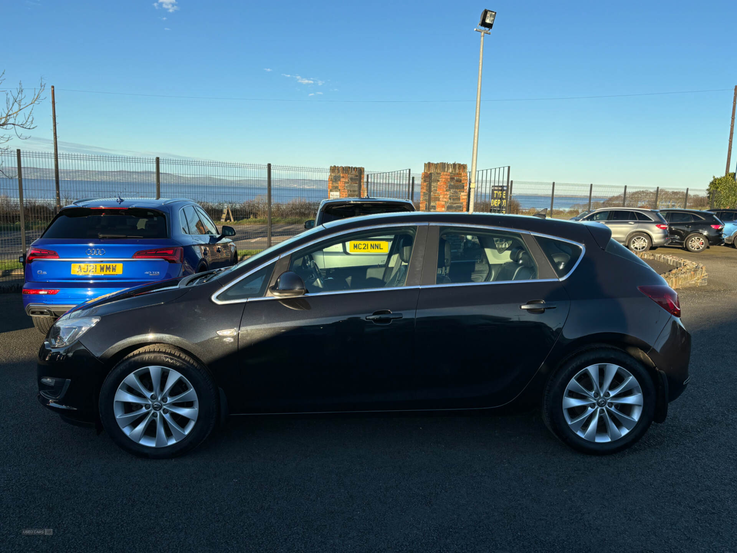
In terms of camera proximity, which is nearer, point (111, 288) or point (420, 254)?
point (420, 254)

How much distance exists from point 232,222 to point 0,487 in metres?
13.4

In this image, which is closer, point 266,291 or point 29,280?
point 266,291

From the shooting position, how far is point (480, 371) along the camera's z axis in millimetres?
3594

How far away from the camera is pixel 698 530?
2783 millimetres

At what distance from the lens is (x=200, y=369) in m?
3.51

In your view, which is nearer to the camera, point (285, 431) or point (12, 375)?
point (285, 431)

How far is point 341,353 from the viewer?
3508 mm

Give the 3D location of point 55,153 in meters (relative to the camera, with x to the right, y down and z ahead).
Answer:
(-7.33, -2.87, 12.52)

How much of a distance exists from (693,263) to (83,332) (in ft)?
41.8

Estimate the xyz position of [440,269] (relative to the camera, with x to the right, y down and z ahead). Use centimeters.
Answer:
(49, -5, 367)

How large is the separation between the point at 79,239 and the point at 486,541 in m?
5.10

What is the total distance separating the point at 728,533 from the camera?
275 centimetres

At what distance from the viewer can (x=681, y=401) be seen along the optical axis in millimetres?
4617

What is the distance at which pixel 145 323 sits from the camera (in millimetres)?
3508

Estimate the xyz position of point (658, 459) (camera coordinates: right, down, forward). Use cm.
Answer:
(195, 123, 359)

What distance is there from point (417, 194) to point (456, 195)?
5.18ft

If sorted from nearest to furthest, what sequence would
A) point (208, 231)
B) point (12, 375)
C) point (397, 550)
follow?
point (397, 550) → point (12, 375) → point (208, 231)

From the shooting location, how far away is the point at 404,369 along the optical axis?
11.7 ft

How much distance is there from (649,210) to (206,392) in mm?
18898

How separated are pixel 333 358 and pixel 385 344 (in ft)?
1.16

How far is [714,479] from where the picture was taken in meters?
3.31

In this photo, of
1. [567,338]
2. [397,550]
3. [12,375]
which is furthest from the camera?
[12,375]
